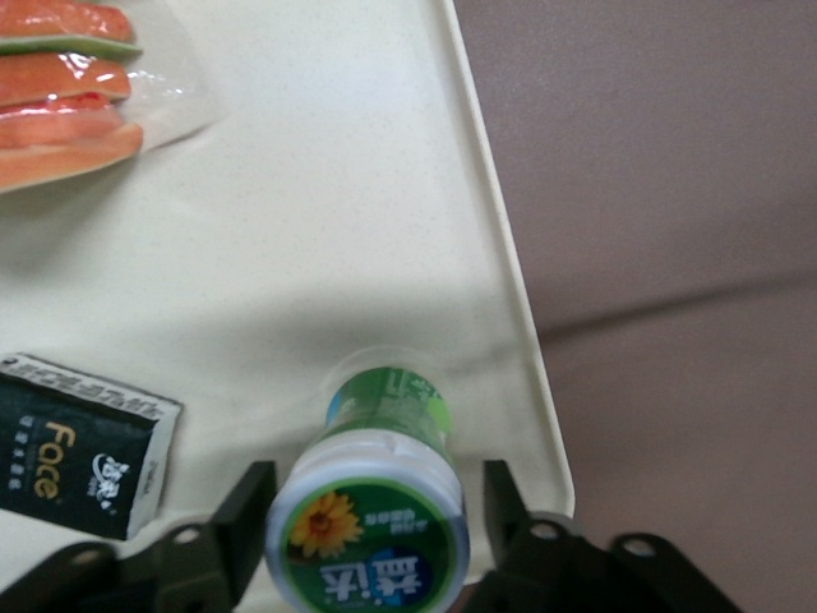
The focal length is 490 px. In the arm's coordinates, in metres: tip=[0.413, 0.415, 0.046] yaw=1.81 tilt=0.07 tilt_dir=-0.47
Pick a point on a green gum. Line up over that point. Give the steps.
Green gum: pixel (377, 511)
Spot straight below the gripper: (383, 476)
Error right in the image: about 0.002 m
Error up in the image: about 0.008 m (as if seen from straight overhead; perspective puts the point's pixel below the landing spot)
Image right, in the arm's axes = (cos(yaw), sin(yaw)) = (cos(1.81), sin(1.81)) = (-0.237, 0.972)
Image up, in the arm's axes = (-sin(yaw), cos(yaw)) = (-0.972, -0.237)
Move = error right * image right + error up * image up = 0.002 * (-0.237, 0.972) + 0.008 * (-0.972, -0.237) = (-0.008, 0.000) m
Goal = tip + move = (0.413, 0.415) + (-0.008, 0.000) = (0.405, 0.415) m
Length of the move = sqrt((-0.008)^2 + 0.000^2) = 0.008 m
Lined up before moving (within 0.02 m)? 0.008 < 0.02, so yes
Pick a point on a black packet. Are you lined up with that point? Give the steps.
Black packet: pixel (77, 459)
Spot straight below the gripper: (383, 476)
Error right in the image: about -0.118 m
Error up in the image: about -0.005 m (as if seen from straight overhead; perspective puts the point's pixel above the landing spot)
Image right, in the arm's axes = (cos(yaw), sin(yaw)) = (cos(1.81), sin(1.81)) = (-0.237, 0.972)
Image up, in the arm's axes = (-sin(yaw), cos(yaw)) = (-0.972, -0.237)
Move = error right * image right + error up * image up = -0.118 * (-0.237, 0.972) + (-0.005) * (-0.972, -0.237) = (0.033, -0.114) m
Goal = tip + move = (0.413, 0.415) + (0.033, -0.114) = (0.446, 0.301) m
Length of the move = sqrt(0.033^2 + (-0.114)^2) = 0.119 m
Lined up (within 0.02 m)? 0.119 >= 0.02, so no
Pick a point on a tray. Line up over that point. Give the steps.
Tray: pixel (319, 230)
Spot straight below the gripper: (383, 476)
Error right in the image: about -0.028 m
Error up in the image: about 0.076 m
Image right, in the arm's axes = (cos(yaw), sin(yaw)) = (cos(1.81), sin(1.81)) = (-0.237, 0.972)
Image up, in the arm's axes = (-sin(yaw), cos(yaw)) = (-0.972, -0.237)
Move = error right * image right + error up * image up = -0.028 * (-0.237, 0.972) + 0.076 * (-0.972, -0.237) = (-0.067, -0.045) m
Goal = tip + move = (0.413, 0.415) + (-0.067, -0.045) = (0.346, 0.370) m
Length of the move = sqrt((-0.067)^2 + (-0.045)^2) = 0.081 m
Lined up before moving (within 0.02 m)? 0.081 >= 0.02, so no
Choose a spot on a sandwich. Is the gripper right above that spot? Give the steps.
Sandwich: pixel (69, 91)
Spot straight below the gripper: (383, 476)
Error right in the image: about -0.100 m
Error up in the image: about 0.123 m
Image right, in the arm's axes = (cos(yaw), sin(yaw)) = (cos(1.81), sin(1.81)) = (-0.237, 0.972)
Image up, in the arm's axes = (-sin(yaw), cos(yaw)) = (-0.972, -0.237)
Move = error right * image right + error up * image up = -0.100 * (-0.237, 0.972) + 0.123 * (-0.972, -0.237) = (-0.096, -0.126) m
Goal = tip + move = (0.413, 0.415) + (-0.096, -0.126) = (0.317, 0.289) m
Length of the move = sqrt((-0.096)^2 + (-0.126)^2) = 0.158 m
Lined up (within 0.02 m)? 0.158 >= 0.02, so no
